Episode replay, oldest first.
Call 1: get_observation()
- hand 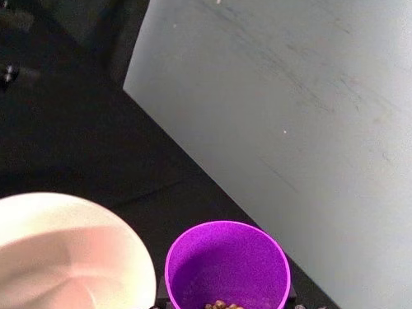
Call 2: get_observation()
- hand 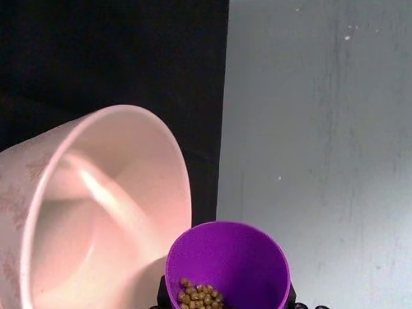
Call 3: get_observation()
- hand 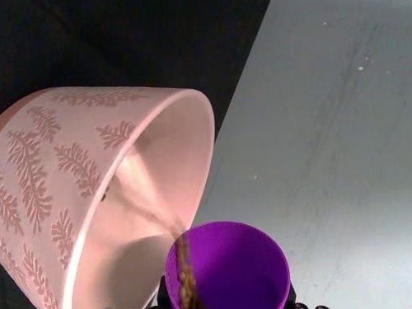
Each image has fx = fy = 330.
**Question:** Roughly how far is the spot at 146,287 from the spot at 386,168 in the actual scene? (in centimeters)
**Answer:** Approximately 67.5 cm.

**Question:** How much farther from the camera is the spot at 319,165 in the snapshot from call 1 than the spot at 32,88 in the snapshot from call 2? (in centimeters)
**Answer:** 51.1 cm.

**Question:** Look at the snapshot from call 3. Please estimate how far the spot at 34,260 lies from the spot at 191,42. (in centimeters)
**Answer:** Approximately 24.8 cm.

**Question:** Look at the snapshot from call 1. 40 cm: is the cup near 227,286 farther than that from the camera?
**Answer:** No.

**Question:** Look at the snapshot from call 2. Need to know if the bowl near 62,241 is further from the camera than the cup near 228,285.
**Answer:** Yes.

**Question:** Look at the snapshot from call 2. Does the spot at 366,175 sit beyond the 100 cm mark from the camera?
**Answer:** No.

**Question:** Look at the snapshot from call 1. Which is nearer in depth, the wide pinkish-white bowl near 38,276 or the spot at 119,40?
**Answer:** The wide pinkish-white bowl near 38,276.

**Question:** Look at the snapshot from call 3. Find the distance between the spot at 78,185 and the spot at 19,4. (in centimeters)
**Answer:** Approximately 9.3 cm.

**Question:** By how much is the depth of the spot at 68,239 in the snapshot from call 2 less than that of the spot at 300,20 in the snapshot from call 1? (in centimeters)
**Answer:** 48.1 cm.

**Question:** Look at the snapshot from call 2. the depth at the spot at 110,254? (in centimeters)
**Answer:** Approximately 22.5 cm.

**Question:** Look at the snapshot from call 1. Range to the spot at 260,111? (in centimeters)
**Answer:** Approximately 76.9 cm.

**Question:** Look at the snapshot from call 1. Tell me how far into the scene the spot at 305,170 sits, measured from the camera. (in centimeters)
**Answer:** Approximately 73.2 cm.

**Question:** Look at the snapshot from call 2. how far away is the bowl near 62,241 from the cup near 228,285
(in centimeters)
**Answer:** Approximately 10.9 cm.

